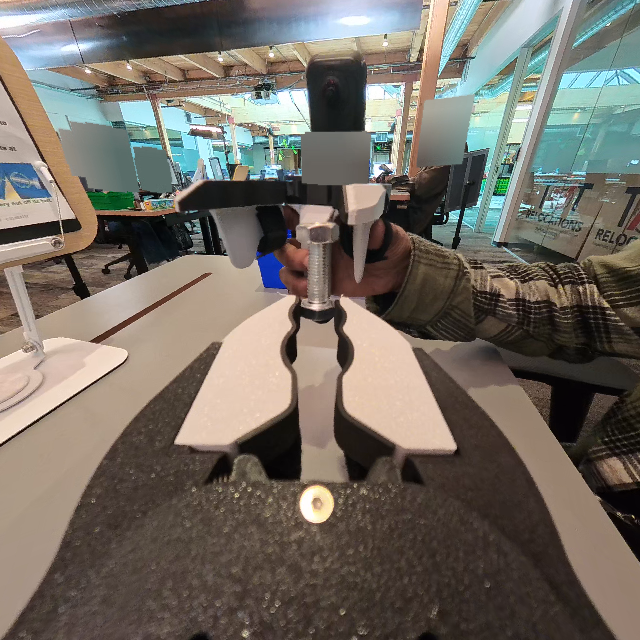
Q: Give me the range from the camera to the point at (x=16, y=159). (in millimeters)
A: Seen from the camera, the point at (x=16, y=159) lies at a depth of 285 mm.
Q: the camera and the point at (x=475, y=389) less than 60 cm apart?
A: yes
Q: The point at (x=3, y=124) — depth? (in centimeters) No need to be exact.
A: The camera is separated from the point at (x=3, y=124) by 28 cm.
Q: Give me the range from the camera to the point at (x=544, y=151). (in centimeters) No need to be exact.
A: From the viewpoint of this photo, the point at (x=544, y=151) is 318 cm away.
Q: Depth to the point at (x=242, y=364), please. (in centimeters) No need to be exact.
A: The estimated depth of the point at (x=242, y=364) from the camera is 8 cm.
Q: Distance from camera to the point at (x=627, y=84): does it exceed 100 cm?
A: yes
